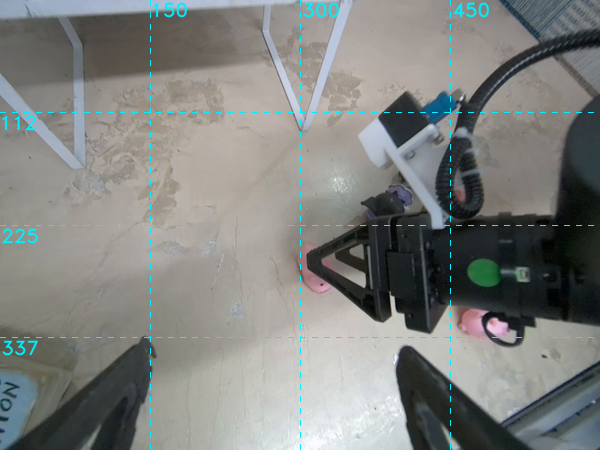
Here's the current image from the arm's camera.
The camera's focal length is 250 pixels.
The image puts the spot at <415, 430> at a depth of 0.090 m.
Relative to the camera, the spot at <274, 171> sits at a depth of 0.323 m.
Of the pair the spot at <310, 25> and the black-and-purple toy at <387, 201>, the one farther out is the spot at <310, 25>.
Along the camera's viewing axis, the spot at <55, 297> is 0.220 m out.
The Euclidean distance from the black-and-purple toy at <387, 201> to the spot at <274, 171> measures 0.141 m.
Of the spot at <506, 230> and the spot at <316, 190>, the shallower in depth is the spot at <506, 230>.
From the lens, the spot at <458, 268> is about 0.164 m away.
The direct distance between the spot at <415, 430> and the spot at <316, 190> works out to 0.259 m.
